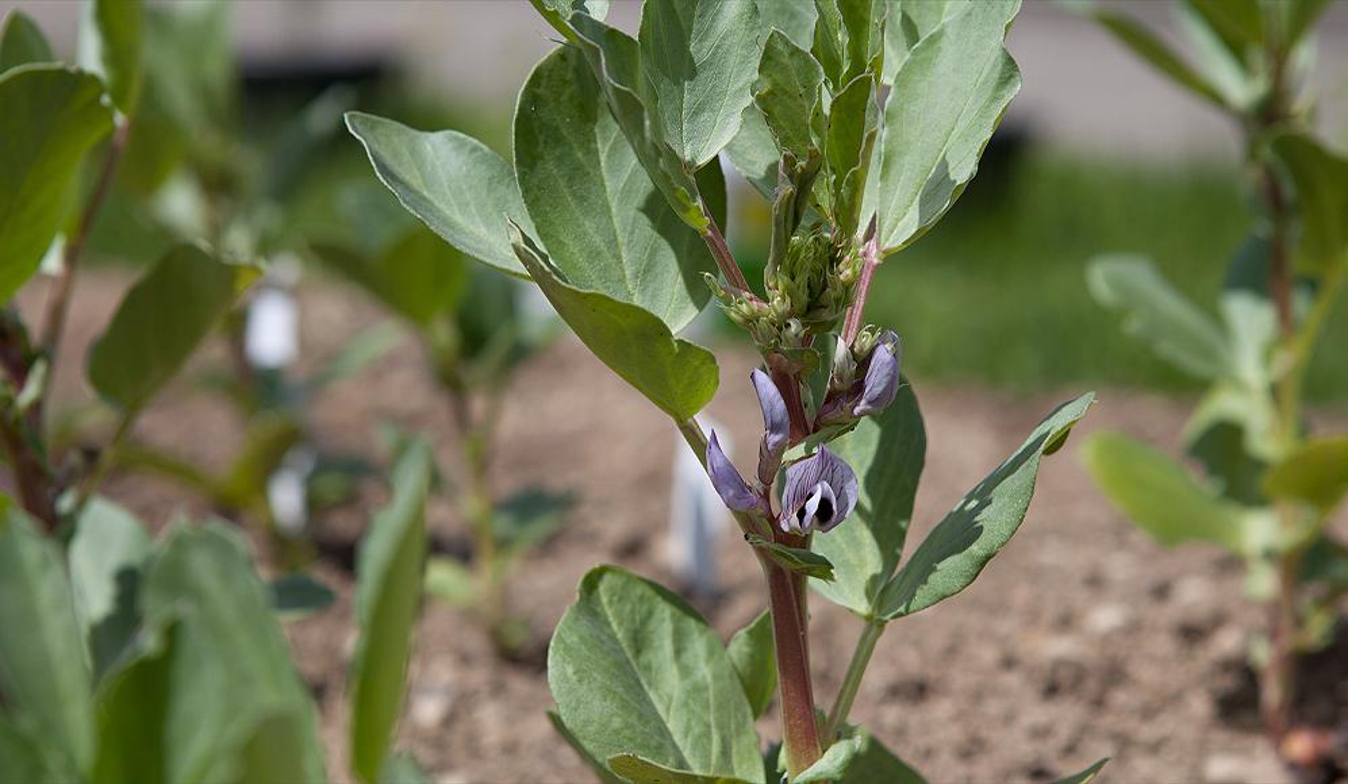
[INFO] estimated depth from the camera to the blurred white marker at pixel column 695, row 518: 98 cm
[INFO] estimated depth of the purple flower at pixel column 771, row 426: 52 cm
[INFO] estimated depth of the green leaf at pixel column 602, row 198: 55 cm
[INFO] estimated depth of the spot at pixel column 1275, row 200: 79 cm
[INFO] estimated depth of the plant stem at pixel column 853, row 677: 56 cm
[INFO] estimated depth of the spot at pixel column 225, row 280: 65 cm
